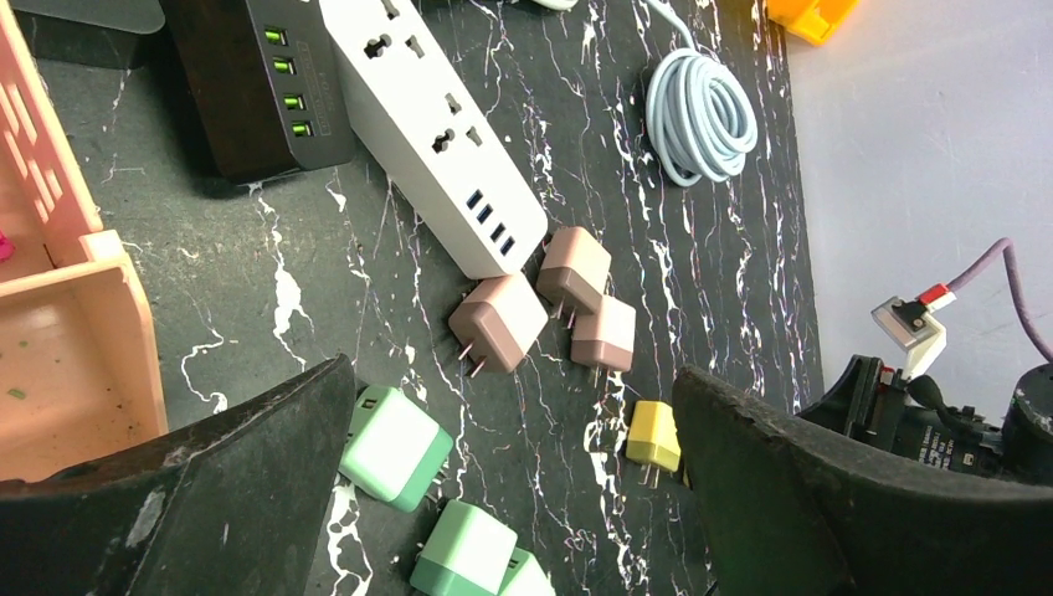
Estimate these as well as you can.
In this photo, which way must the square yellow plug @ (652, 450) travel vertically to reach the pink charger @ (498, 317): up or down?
Up

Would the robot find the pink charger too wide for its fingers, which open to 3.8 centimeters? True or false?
True

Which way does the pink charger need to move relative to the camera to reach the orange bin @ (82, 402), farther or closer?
Closer

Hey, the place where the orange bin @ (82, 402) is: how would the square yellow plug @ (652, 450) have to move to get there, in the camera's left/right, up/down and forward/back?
24.6 centimeters to the left, then 7.4 centimeters up, then 21.2 centimeters back

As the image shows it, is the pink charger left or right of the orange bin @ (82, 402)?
Right

